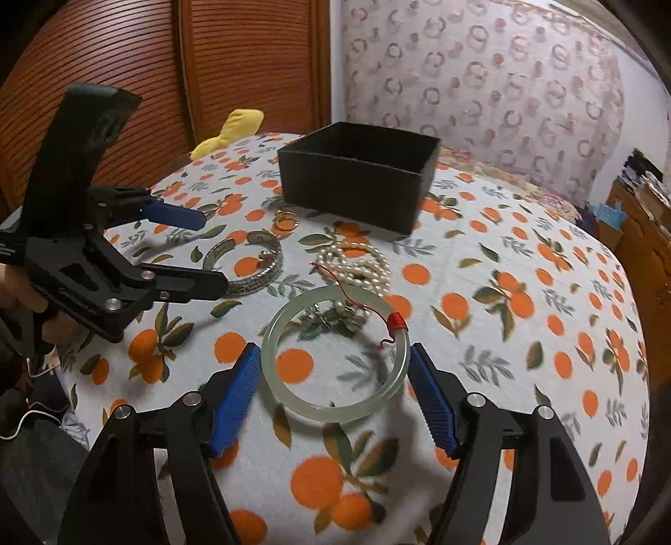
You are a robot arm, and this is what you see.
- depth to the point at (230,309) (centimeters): 16.1
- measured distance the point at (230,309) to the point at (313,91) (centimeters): 135.0
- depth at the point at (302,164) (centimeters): 20.3
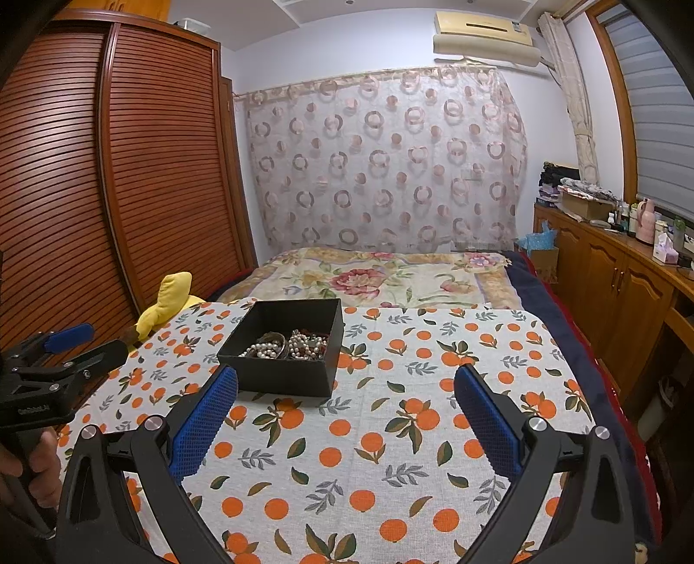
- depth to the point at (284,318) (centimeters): 38.3
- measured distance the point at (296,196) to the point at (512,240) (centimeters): 185.2
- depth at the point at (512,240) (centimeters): 184.8
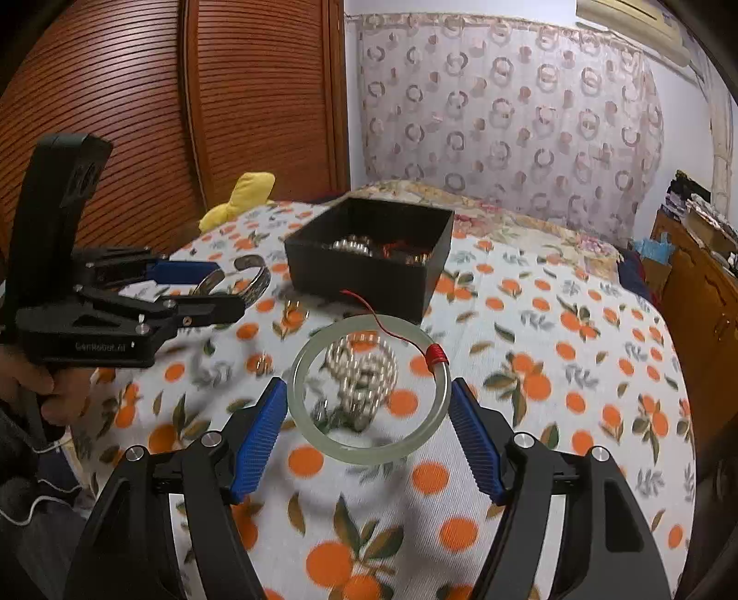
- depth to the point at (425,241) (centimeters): 30.9
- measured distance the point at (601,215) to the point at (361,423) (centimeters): 216.9
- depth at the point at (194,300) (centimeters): 13.6
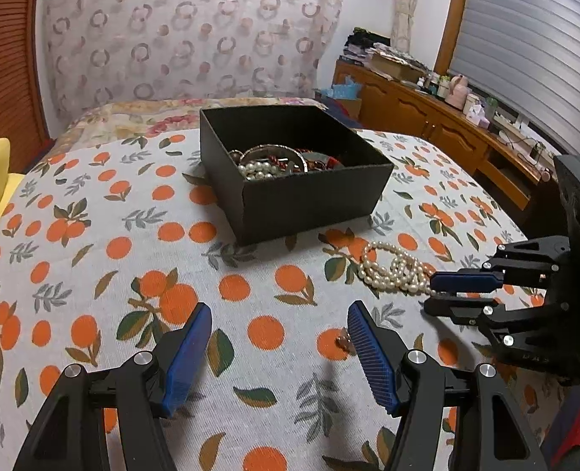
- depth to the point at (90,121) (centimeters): 82.1
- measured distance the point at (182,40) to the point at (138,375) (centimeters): 207.3
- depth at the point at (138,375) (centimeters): 6.2
